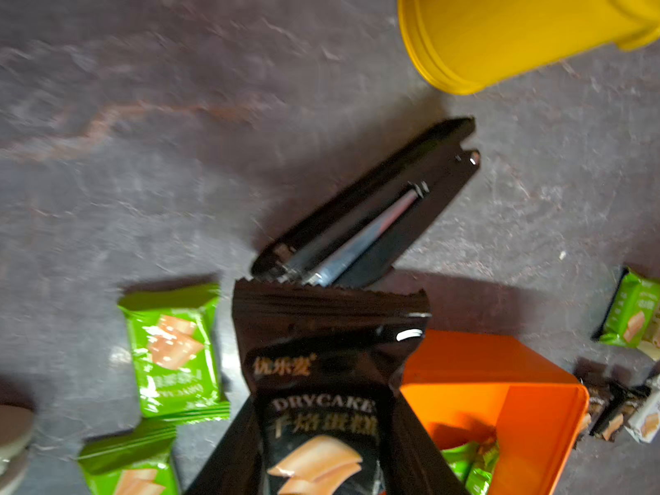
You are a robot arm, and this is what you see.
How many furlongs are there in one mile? Eight furlongs
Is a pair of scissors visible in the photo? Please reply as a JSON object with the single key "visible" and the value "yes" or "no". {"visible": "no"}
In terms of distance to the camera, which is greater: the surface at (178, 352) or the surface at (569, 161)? The surface at (569, 161)
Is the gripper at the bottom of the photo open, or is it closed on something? The gripper appears to be closed on a black packet.
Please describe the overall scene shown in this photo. The photo looks down on a grey, marbled surface with a black stapler near the centre and a black snack packet at the gripper in the foreground. Green packets lie to the left, and an orange container holding more green packets stands at the lower right. A yellow container is at the top right, and several small packets are at the right edge.
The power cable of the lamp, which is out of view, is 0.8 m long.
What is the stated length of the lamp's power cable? The lamp's power cable is 0.8 m long.
